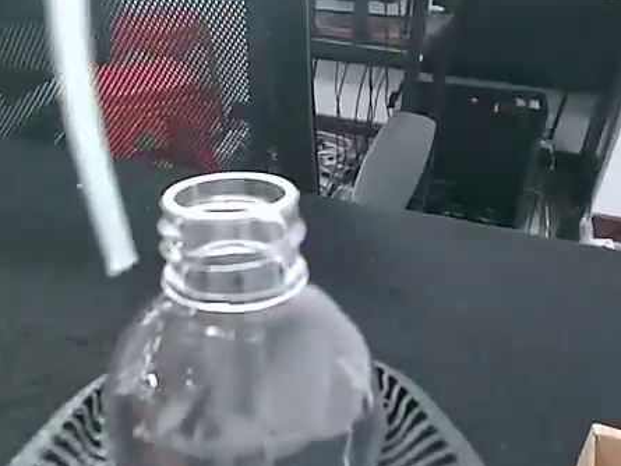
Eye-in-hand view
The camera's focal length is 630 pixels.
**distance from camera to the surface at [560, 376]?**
That's 35.0 cm.

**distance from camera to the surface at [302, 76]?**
That's 55.4 cm.

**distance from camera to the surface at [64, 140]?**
That's 58.7 cm.

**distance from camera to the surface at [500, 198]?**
That's 165.7 cm.

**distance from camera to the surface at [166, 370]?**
That's 11.6 cm.

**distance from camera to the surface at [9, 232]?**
That's 46.5 cm.

